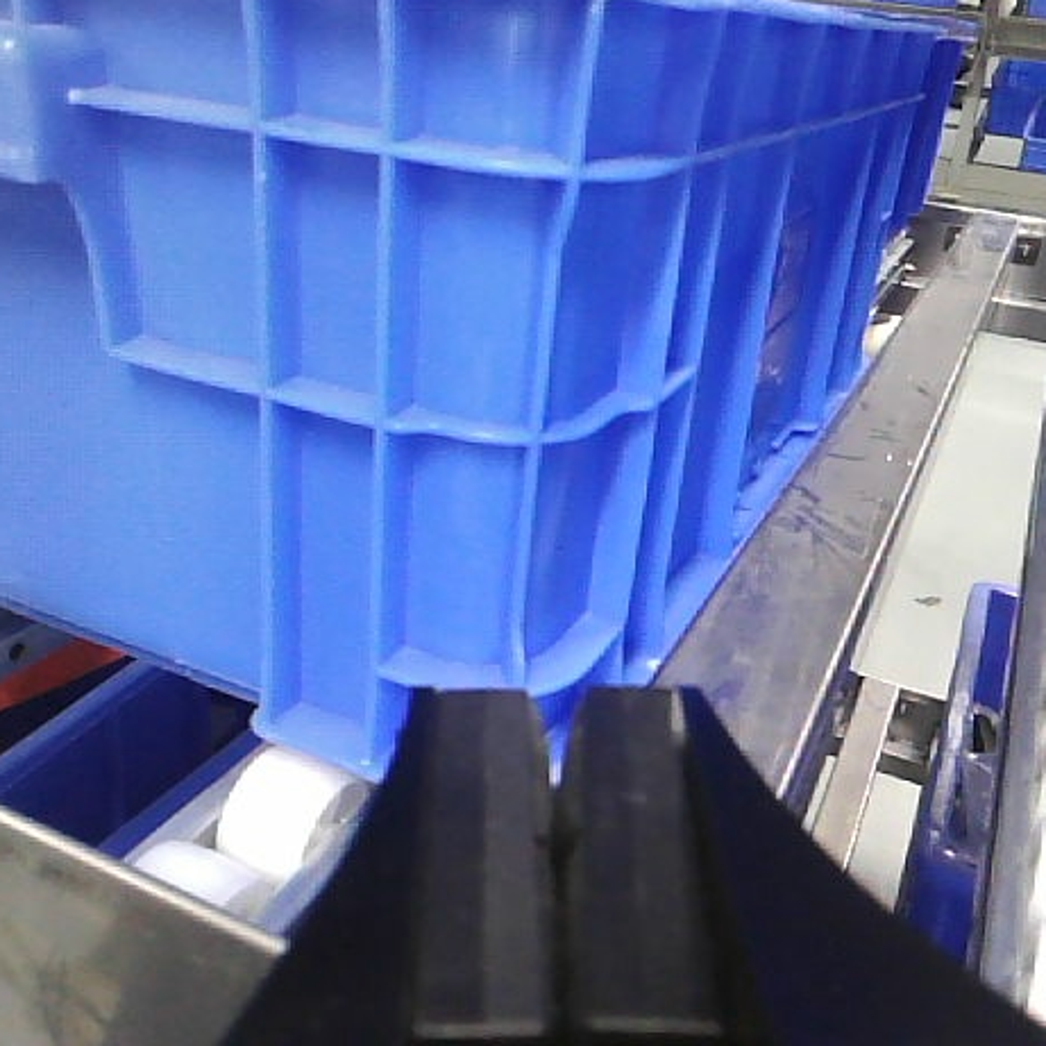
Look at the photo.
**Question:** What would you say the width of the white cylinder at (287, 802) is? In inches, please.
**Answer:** About 0.9 in across.

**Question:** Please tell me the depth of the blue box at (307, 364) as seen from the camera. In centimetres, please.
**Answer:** Somewhere near 21.7 cm.

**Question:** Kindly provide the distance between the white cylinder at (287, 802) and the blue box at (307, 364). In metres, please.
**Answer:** They're about 0.100 m apart.

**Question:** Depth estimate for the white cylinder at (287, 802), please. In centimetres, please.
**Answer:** I'd estimate 24.9 cm.

